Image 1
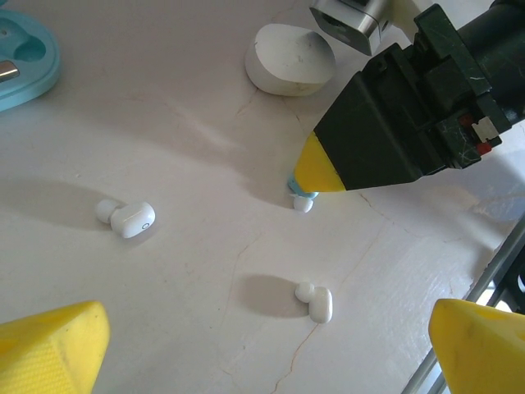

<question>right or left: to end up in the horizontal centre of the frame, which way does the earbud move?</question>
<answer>right</answer>
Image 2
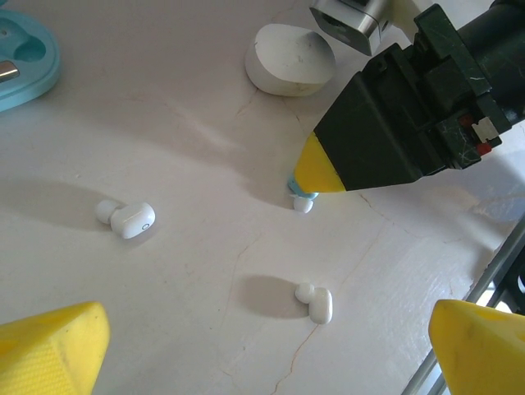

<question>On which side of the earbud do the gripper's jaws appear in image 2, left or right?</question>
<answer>right</answer>
